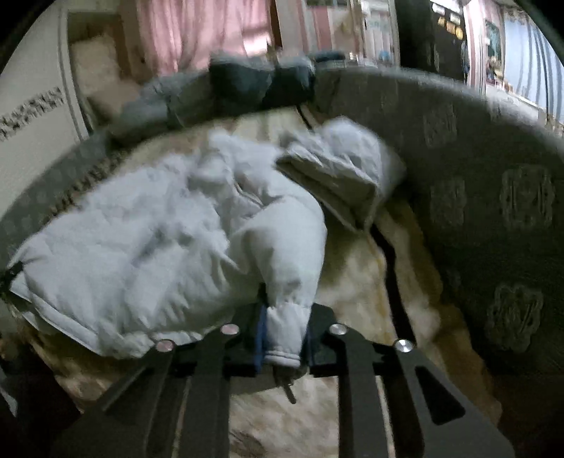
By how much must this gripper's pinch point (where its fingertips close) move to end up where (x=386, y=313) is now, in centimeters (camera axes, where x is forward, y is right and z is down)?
(7.4, 11.1, 5.1)

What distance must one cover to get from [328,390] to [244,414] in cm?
8.6

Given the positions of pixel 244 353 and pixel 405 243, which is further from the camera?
pixel 405 243

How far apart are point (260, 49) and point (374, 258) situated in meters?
2.402

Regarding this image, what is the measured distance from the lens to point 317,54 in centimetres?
108.9

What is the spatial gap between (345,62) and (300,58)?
41.1 centimetres

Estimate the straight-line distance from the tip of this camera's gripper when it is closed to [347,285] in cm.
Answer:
13.7

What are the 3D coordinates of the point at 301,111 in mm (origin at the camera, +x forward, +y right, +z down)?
(884, 87, -554)

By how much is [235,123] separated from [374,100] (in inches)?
26.93

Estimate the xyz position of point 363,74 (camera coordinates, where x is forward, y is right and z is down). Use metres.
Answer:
(0.461, 0.229, -0.447)

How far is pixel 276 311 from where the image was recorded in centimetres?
9.1

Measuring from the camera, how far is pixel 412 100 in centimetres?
28.5

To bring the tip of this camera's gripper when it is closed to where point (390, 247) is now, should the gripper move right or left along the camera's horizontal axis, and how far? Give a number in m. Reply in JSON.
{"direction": "right", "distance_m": 0.140}

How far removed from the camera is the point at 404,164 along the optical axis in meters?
0.320

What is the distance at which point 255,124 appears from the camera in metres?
0.828

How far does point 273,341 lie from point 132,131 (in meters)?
1.572

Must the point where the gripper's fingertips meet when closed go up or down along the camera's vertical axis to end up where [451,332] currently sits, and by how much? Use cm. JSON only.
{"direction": "down", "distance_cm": 6.8}

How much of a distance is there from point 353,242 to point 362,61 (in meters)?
1.867

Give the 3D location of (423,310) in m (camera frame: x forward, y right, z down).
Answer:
(0.178, 0.144, 0.081)

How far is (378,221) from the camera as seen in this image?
30.4 centimetres

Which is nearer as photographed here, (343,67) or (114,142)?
(343,67)

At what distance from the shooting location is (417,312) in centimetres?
17.8

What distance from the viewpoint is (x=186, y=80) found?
3.398 feet

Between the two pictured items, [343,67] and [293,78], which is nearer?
[343,67]

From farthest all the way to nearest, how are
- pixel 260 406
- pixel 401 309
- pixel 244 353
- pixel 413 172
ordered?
pixel 413 172, pixel 401 309, pixel 260 406, pixel 244 353

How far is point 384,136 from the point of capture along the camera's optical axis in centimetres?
38.4

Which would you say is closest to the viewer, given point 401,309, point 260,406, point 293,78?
point 260,406
